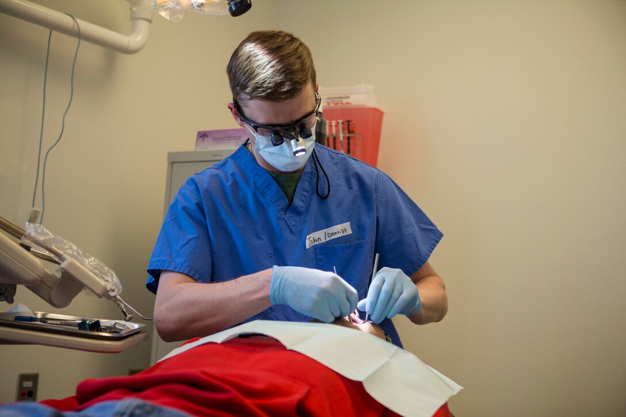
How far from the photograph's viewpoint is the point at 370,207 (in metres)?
1.61

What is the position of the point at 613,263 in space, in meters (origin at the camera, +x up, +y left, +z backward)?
(-0.21, -1.18, -2.15)

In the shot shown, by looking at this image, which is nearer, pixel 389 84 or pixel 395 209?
pixel 395 209

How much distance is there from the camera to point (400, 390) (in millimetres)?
1034

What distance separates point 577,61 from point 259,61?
5.00ft

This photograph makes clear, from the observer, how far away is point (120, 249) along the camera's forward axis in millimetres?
2248

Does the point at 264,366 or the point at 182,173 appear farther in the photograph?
the point at 182,173

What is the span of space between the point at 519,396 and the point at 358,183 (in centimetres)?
128

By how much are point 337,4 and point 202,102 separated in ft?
2.94

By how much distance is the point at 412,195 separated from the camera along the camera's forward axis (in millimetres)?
2613

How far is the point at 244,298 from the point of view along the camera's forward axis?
129cm

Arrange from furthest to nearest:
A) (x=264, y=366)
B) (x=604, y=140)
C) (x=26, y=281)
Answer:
1. (x=604, y=140)
2. (x=26, y=281)
3. (x=264, y=366)

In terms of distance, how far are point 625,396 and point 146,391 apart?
200cm

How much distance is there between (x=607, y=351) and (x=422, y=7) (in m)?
1.74

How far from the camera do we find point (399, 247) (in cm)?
161

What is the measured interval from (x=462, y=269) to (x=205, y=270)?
139cm

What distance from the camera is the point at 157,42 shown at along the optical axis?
2.41 m

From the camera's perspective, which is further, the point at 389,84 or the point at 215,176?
the point at 389,84

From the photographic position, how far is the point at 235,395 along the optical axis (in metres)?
0.76

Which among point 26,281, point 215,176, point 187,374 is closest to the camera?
point 187,374

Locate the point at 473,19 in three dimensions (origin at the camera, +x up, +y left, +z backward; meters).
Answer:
(0.87, -0.73, -2.51)

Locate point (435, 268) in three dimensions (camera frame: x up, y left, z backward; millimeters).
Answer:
(-275, -565, -2521)

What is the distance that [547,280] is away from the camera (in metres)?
2.26
